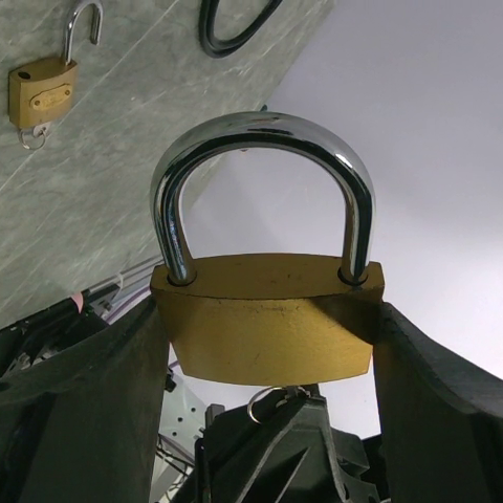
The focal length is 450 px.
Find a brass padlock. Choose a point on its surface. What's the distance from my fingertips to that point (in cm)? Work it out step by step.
Where the fingertips would meet: pixel (276, 307), depth ≈ 14.9 cm
Brass padlock: pixel (269, 314), depth ≈ 12.4 cm
Ahead = object depth - fingertip depth = 12.4 - 14.9 = -2.5 cm
Right of the fingertips ≈ -0.1 cm
Down from the fingertips ≈ -0.1 cm
Total distance = √(ahead² + right² + down²) = √((-2.5)² + (-0.1)² + (-0.1)²) = 2.5 cm
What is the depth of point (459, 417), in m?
0.069
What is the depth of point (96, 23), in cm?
25.1
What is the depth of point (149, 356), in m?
0.112
